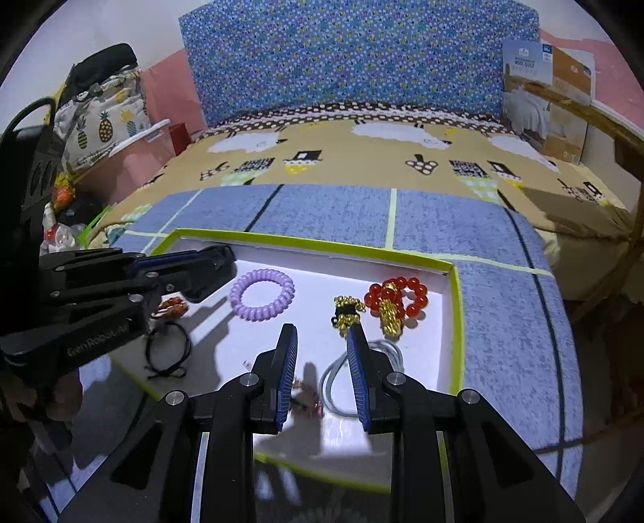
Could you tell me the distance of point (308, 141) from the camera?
0.707 meters

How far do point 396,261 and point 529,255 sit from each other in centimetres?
16.7

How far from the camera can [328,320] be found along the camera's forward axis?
7.05 inches

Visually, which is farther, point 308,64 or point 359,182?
point 308,64

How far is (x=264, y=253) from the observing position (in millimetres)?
220

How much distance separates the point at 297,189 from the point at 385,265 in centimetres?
19.3

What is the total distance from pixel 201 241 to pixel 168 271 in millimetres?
116

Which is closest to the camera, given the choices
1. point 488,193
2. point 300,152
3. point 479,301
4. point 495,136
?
point 479,301

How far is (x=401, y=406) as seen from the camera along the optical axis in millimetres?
65

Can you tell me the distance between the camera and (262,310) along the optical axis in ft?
0.609

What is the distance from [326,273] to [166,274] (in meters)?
0.126

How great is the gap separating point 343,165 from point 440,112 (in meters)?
0.813

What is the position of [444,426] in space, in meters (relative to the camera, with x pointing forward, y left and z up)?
(0.061, -0.040, -0.051)

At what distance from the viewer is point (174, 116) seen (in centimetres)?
113.7

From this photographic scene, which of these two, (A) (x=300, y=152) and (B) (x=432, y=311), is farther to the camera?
(A) (x=300, y=152)

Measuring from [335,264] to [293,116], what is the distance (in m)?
1.091

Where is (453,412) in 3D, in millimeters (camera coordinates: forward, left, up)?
(62, -43, -46)

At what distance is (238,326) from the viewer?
183 millimetres

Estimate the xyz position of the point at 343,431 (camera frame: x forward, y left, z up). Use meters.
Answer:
(0.123, -0.013, -0.095)

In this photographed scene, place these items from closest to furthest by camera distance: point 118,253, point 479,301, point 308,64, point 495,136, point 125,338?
point 125,338 < point 118,253 < point 479,301 < point 495,136 < point 308,64

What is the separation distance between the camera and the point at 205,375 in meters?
0.155

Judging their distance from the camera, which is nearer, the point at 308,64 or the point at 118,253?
the point at 118,253

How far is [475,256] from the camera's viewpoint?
204 mm
